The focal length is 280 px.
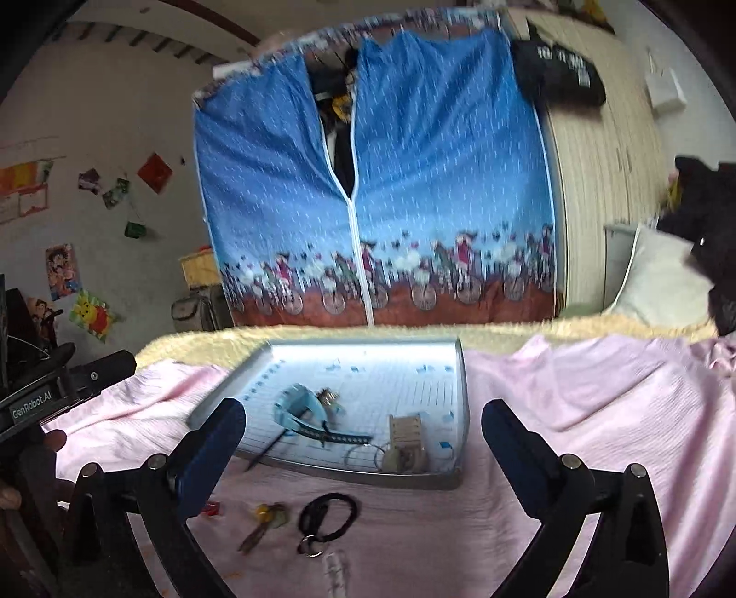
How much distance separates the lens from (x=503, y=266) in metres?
0.932

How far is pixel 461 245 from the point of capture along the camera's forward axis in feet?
3.051

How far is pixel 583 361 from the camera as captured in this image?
1.055ft

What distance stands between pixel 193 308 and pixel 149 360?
2.610 feet

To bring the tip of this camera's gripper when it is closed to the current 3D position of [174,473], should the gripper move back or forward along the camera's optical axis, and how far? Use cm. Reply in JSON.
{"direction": "back", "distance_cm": 7.3}

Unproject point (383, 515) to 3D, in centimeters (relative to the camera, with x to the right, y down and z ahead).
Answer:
(1.8, 17.0, 20.4)

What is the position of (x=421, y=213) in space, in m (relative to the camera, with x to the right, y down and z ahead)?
(0.202, -0.375, 0.926)

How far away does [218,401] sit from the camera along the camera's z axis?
0.382 m

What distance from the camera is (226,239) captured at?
3.907ft

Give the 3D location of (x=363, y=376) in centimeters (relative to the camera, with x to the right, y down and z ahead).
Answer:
(0.0, 8.4, 41.6)

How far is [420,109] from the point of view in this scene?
31.69 inches

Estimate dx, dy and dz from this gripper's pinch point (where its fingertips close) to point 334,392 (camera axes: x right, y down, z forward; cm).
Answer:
(-4.2, 6.6, 26.4)

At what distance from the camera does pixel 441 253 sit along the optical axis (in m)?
0.958

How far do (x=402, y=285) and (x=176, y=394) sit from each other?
841 millimetres

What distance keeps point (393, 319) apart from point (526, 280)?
0.549 m

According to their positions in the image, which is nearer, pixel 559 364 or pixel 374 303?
pixel 559 364

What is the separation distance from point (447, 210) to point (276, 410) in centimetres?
86.6

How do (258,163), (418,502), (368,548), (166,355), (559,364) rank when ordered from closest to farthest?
1. (368,548)
2. (418,502)
3. (559,364)
4. (166,355)
5. (258,163)

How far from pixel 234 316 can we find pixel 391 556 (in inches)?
54.97

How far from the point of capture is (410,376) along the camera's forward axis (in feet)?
1.301

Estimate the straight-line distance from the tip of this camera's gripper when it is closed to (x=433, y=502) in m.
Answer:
0.160

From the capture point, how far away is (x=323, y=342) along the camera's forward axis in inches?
19.31

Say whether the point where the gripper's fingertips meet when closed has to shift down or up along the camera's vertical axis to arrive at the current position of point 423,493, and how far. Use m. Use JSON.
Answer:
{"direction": "down", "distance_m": 0.122}

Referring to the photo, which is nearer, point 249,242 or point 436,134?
point 436,134

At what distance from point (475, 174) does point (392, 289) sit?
0.529 m

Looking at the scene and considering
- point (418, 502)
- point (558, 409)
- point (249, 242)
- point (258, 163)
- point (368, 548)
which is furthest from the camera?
point (249, 242)

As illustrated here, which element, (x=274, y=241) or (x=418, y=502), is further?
(x=274, y=241)
